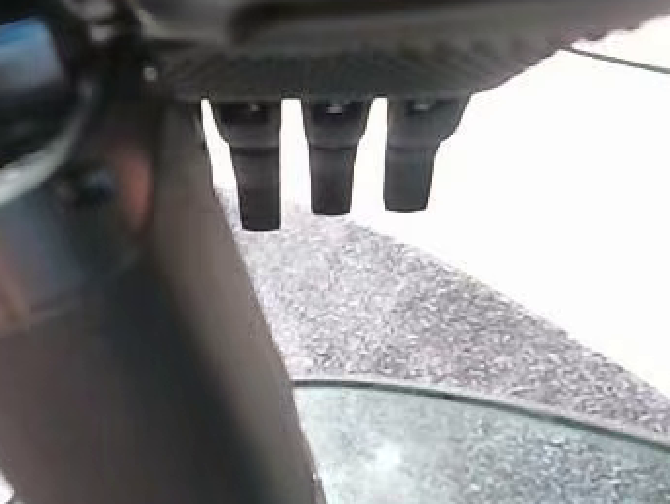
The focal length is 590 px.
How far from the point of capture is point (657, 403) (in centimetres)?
34.9

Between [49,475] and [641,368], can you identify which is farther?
[641,368]

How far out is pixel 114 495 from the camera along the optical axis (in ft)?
0.19

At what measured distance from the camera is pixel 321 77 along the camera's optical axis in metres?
0.07

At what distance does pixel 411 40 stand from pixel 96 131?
0.03 meters

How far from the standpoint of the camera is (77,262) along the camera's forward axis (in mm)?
47

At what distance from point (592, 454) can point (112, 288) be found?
0.37 meters

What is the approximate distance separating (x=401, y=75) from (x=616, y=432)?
1.138ft

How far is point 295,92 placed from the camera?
7.3 centimetres

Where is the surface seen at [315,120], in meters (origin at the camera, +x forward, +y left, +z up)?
(0.127, 0.004, 0.029)

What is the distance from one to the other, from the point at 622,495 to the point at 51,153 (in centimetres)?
37.2

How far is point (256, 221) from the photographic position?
16.3 cm

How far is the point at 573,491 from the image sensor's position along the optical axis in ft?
1.16

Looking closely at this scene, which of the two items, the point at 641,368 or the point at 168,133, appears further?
the point at 641,368

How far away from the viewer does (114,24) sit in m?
0.05

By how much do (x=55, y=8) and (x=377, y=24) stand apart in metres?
0.03

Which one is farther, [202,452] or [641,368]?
[641,368]

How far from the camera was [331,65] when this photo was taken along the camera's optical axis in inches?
2.52

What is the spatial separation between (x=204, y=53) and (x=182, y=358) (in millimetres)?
30

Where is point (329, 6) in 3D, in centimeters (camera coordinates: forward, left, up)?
(5.3, 0.1, 2.2)

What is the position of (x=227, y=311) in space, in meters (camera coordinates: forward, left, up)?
(0.063, 0.012, -0.006)
